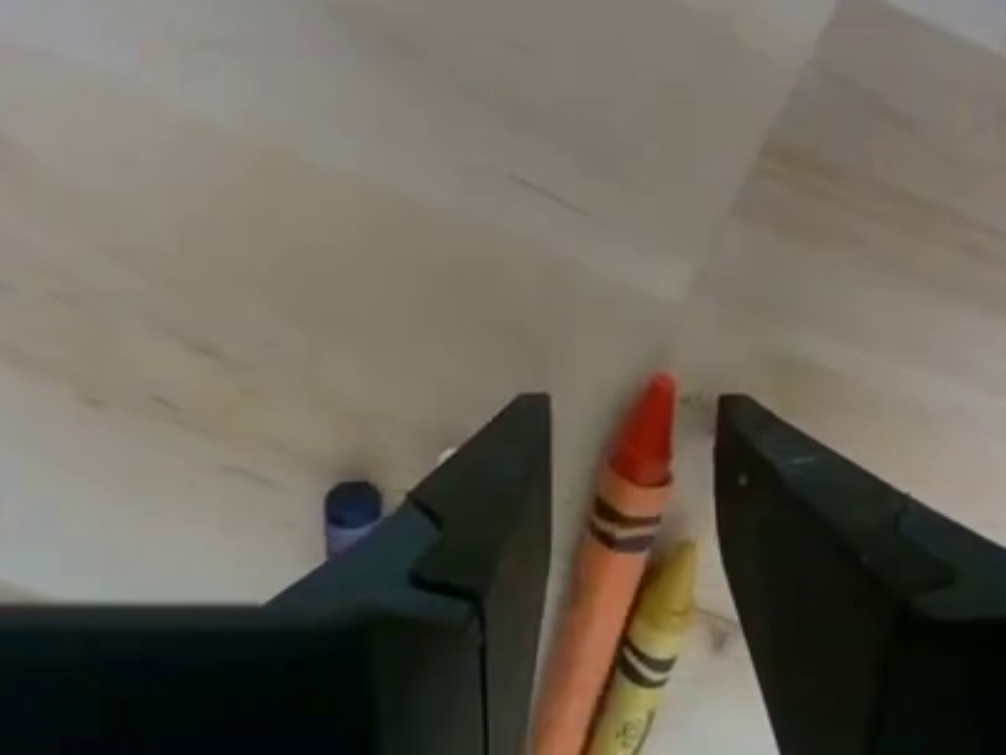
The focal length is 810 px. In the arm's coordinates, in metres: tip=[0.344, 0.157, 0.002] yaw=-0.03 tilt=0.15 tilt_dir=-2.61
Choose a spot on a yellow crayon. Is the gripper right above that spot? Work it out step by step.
Yellow crayon: at (652, 617)
Where the gripper would land: (649, 437)
Gap right in the picture ≈ 0.002 m
Gap up in the picture ≈ -0.027 m
Picture right, in the arm's axes = (cos(yaw), sin(yaw)) = (cos(-0.03), sin(-0.03)) = (1.000, -0.030)
Picture up, in the arm's axes = (-sin(yaw), cos(yaw)) = (0.030, 1.000)
Move = gap right × picture right + gap up × picture up = 0.002 × (1.000, -0.030) + (-0.027) × (0.030, 1.000) = (0.001, -0.027) m
Goal = tip + move = (0.344, 0.157) + (0.001, -0.027) = (0.345, 0.130) m
Length of the move = √(0.001² + (-0.027)²) = 0.027 m
Lined up (within 0.02 m)? 0.027 ≥ 0.02, so no
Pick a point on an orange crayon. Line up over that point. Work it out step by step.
Orange crayon: at (627, 492)
Where the gripper would land: (649, 437)
Gap right in the picture ≈ -0.003 m
Gap up in the picture ≈ -0.007 m
Picture right, in the arm's axes = (cos(yaw), sin(yaw)) = (cos(-0.03), sin(-0.03)) = (1.000, -0.030)
Picture up, in the arm's axes = (-sin(yaw), cos(yaw)) = (0.030, 1.000)
Move = gap right × picture right + gap up × picture up = -0.003 × (1.000, -0.030) + (-0.007) × (0.030, 1.000) = (-0.003, -0.007) m
Goal = tip + move = (0.344, 0.157) + (-0.003, -0.007) = (0.341, 0.150) m
Length of the move = √((-0.003)² + (-0.007)²) = 0.008 m
Already lined up (within 0.02 m)? 0.008 < 0.02, so yes
